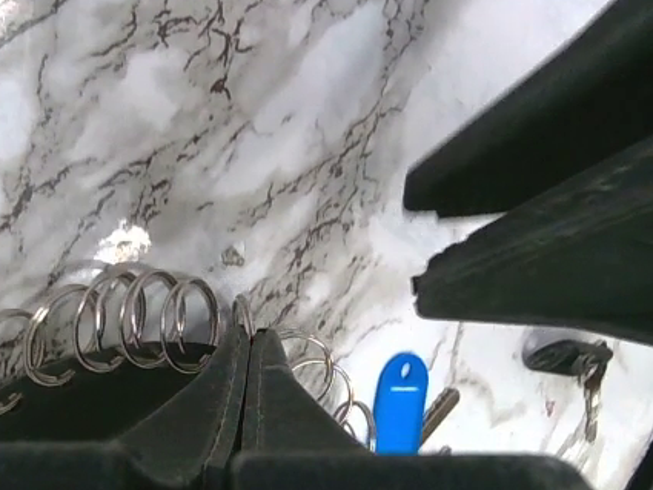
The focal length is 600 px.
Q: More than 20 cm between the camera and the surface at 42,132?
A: nope
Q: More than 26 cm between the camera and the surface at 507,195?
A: nope
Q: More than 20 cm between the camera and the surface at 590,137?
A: nope
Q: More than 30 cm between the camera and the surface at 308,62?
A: nope
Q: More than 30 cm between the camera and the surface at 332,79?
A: nope
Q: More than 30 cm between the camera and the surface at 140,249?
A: nope
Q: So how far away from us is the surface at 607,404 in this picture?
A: 31.0 cm
